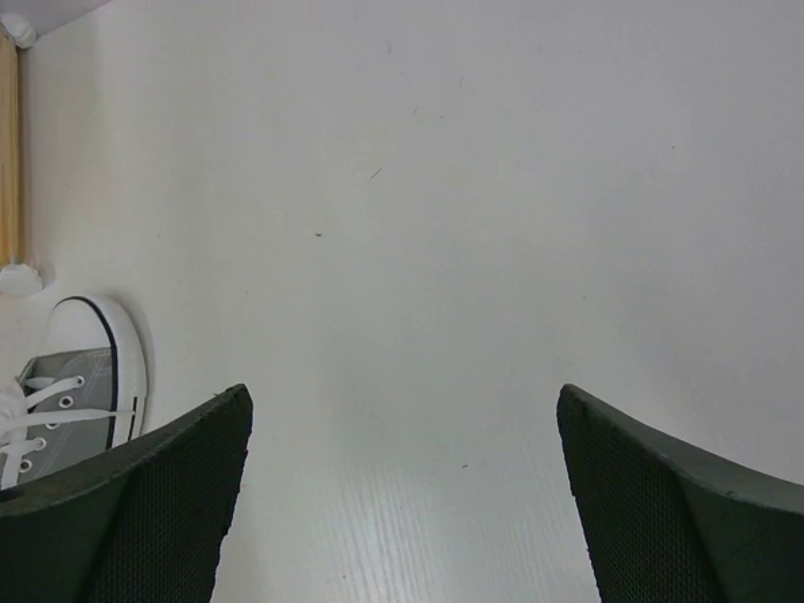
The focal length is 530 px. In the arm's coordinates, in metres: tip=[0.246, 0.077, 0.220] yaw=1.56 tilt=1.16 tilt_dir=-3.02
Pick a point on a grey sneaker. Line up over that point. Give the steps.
Grey sneaker: at (74, 404)
Spot straight below the gripper: (498, 439)
Offset right in the image ≈ -0.325 m
Offset up in the image ≈ 0.032 m
Image right, in the arm's axes = (cos(yaw), sin(yaw)) = (cos(1.56), sin(1.56)) = (0.011, 1.000)
Image up, in the arm's axes = (-sin(yaw), cos(yaw)) = (-1.000, 0.011)
Move = offset right × image right + offset up × image up = -0.325 × (0.011, 1.000) + 0.032 × (-1.000, 0.011) = (-0.036, -0.325) m
New position = tip + move = (0.246, 0.077) + (-0.036, -0.325) = (0.210, -0.248) m
Length of the move = √((-0.036)² + (-0.325)²) = 0.327 m
Lined up already (within 0.02 m)? 0.327 ≥ 0.02, so no
